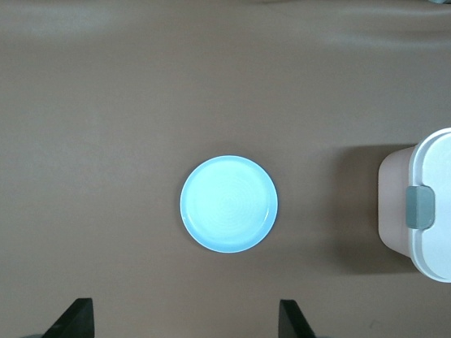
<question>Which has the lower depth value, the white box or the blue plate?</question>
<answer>the white box</answer>
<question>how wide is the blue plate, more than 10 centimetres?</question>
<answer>yes</answer>
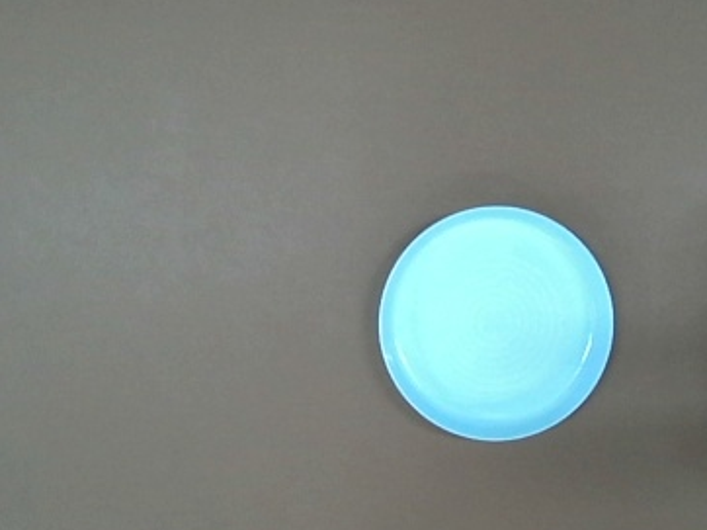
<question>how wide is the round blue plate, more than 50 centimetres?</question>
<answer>no</answer>
